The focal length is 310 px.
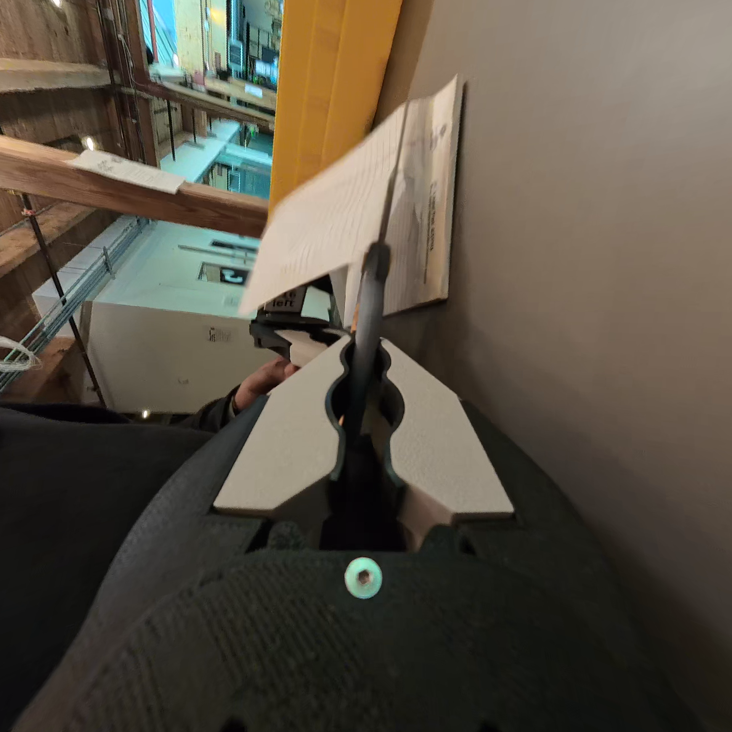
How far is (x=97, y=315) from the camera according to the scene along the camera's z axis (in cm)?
371.9

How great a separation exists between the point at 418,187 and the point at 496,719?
238mm

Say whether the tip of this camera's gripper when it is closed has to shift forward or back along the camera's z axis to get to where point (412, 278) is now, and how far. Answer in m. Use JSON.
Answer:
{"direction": "forward", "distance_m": 0.060}

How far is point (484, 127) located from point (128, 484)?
371 millimetres

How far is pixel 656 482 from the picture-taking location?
8.1 cm

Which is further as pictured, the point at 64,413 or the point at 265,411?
the point at 64,413

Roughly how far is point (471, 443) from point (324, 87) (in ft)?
1.24

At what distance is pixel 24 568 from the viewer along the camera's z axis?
0.20 m

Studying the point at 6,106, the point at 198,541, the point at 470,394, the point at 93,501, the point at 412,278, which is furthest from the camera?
the point at 6,106

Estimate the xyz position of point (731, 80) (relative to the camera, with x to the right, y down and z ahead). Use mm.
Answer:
(88, -68, 73)

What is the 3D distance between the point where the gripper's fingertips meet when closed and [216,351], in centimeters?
475.4

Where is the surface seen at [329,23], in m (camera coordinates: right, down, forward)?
(-0.033, -0.306, 0.274)

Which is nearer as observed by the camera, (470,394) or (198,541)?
(198,541)

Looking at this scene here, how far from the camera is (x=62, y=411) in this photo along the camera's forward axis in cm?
35.9

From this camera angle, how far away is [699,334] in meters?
0.07

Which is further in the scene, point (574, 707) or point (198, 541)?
point (198, 541)

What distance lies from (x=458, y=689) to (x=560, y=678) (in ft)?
0.04

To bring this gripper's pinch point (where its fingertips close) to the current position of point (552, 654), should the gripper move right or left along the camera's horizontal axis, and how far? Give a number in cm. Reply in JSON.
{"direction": "right", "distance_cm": 2.6}

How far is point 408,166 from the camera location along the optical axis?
0.20m

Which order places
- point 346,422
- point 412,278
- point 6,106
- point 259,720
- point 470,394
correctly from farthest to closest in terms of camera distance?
point 6,106, point 412,278, point 470,394, point 346,422, point 259,720

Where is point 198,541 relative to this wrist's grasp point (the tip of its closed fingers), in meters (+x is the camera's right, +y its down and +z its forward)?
(-0.032, 0.048, -0.094)

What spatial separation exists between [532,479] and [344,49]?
0.40m

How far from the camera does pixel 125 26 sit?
163.42 inches

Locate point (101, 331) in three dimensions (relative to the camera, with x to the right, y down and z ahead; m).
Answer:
(-3.323, -0.433, 3.854)

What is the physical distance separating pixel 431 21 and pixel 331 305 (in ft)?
13.11

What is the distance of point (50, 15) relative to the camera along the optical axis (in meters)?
3.37

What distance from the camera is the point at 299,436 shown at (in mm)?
81
